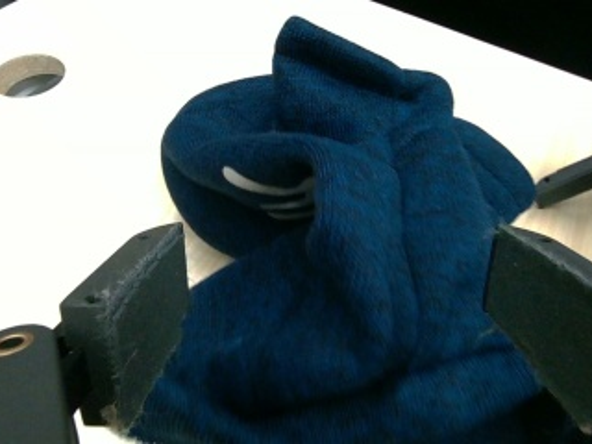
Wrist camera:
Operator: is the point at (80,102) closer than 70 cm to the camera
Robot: Yep
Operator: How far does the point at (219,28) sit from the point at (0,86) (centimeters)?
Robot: 17.0 cm
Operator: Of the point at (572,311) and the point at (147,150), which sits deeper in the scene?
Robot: The point at (147,150)
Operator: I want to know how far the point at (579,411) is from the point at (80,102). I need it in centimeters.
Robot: 31.5 cm
